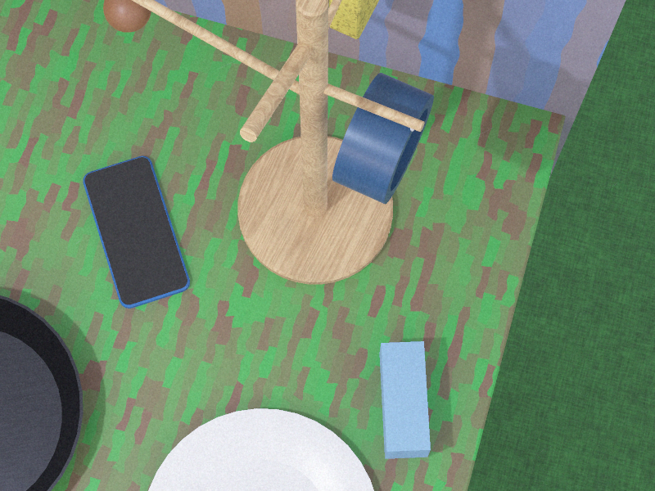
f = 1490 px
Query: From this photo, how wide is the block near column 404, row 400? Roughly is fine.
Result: About 4 centimeters.
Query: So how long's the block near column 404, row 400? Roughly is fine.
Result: About 11 centimeters.
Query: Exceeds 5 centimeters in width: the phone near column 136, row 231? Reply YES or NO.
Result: YES.
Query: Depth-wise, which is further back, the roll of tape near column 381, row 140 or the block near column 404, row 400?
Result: The block.
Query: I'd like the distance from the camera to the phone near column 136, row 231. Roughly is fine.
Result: About 150 centimeters.
